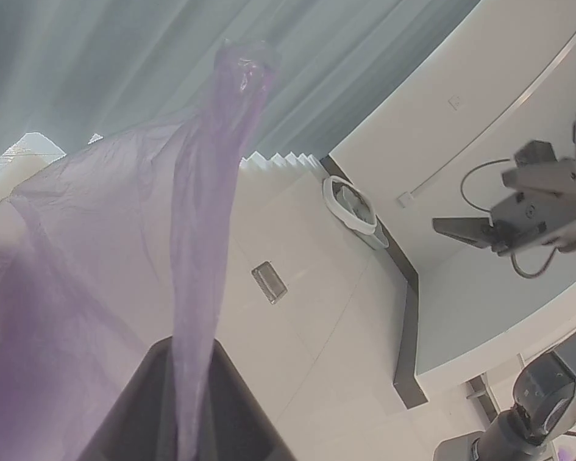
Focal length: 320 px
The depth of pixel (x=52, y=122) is 0.5 m.
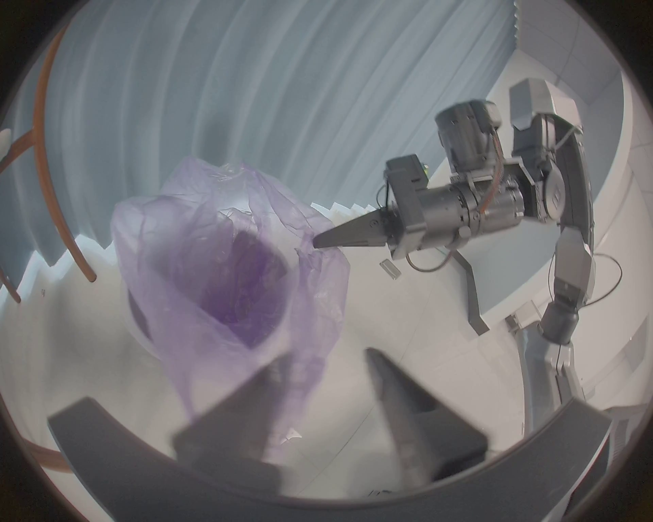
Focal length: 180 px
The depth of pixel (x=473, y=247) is 1.5 m.
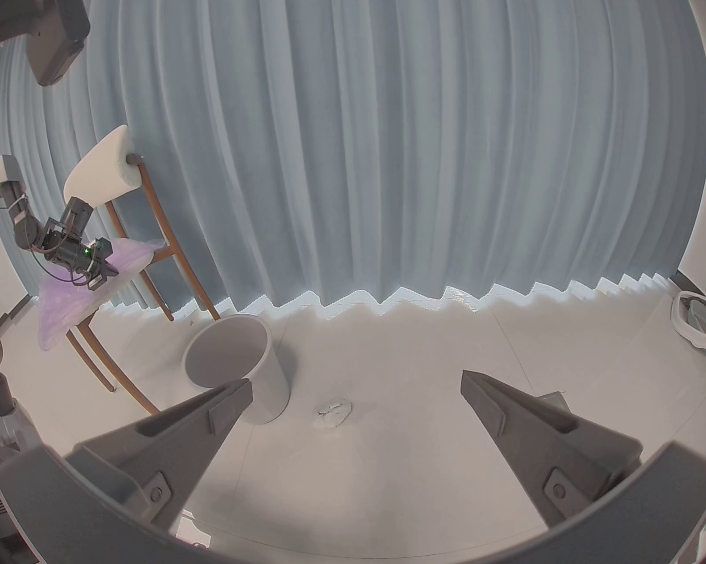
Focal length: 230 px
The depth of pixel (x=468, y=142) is 0.5 m.
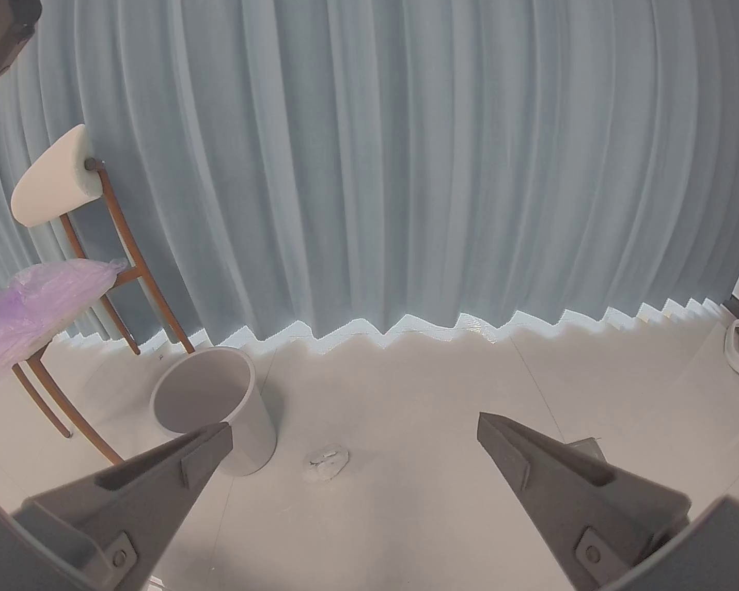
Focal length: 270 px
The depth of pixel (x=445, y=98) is 0.5 m.
